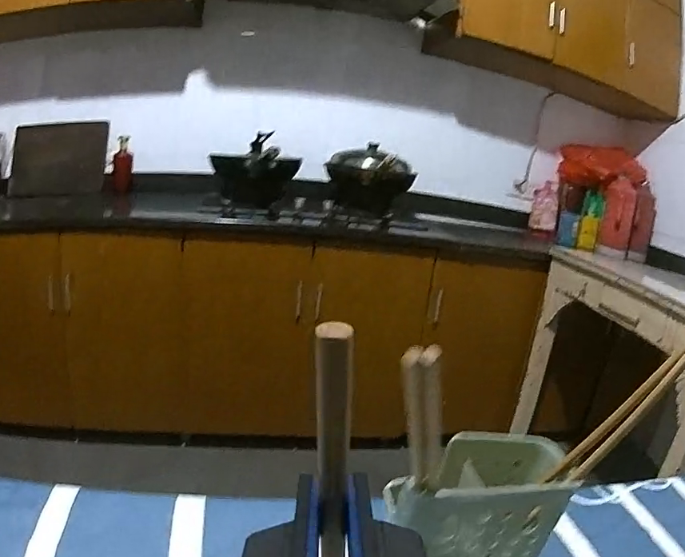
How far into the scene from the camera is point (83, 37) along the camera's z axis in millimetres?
1638

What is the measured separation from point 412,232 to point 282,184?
18.02 inches

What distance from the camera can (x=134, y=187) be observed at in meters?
1.805

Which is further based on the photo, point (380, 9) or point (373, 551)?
point (380, 9)

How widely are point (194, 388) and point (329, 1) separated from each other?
1.521 m

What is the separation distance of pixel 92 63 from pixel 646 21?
231.2 cm

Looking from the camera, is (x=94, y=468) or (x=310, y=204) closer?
(x=94, y=468)

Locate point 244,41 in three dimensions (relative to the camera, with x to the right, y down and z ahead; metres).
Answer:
(-0.377, -0.960, 1.777)

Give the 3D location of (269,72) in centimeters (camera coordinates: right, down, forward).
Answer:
(-27.9, -83.2, 182.5)

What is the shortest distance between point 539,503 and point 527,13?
1.815 meters

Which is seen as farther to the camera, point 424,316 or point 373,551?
point 424,316

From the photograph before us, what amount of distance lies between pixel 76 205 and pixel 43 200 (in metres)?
0.224

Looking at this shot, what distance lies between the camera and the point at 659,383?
0.284 meters

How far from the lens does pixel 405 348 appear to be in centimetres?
158.6

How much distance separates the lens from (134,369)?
56.22 inches

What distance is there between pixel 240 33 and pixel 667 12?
1888 mm

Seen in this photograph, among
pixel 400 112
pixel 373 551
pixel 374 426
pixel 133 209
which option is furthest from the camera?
pixel 400 112

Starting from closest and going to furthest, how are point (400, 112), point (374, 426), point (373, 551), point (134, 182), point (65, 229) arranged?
point (373, 551) → point (65, 229) → point (374, 426) → point (134, 182) → point (400, 112)

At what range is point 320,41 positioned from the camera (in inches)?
72.11

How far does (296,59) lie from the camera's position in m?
1.832

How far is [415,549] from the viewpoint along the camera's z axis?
84 mm

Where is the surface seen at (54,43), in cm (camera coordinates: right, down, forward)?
(-115.2, -103.4, 161.2)

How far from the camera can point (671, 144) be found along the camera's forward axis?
72.60 inches
